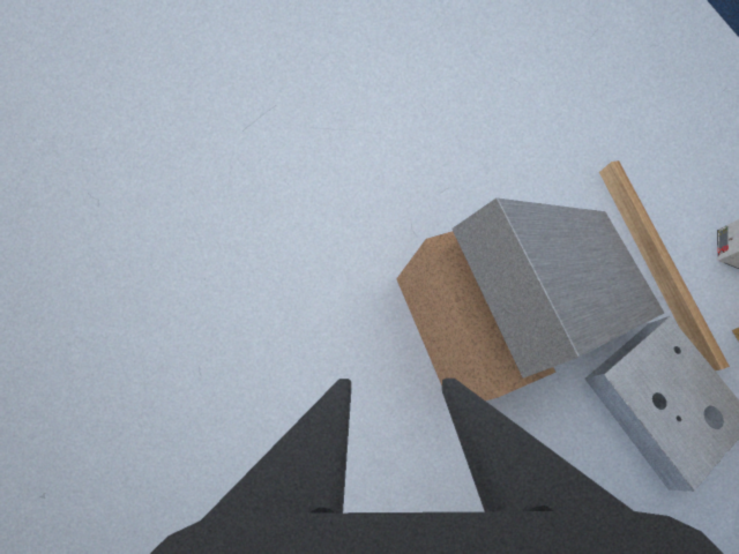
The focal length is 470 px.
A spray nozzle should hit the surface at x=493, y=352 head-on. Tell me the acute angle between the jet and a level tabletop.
90 degrees
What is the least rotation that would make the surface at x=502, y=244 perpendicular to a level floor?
29 degrees
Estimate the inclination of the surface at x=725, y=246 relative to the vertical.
0 degrees
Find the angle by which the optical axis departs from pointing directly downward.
25 degrees
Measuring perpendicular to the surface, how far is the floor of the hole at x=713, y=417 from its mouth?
0.8 centimetres
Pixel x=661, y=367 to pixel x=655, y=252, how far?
9.5 centimetres
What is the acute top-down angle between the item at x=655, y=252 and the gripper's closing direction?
73 degrees
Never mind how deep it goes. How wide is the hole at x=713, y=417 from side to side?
1.5 centimetres
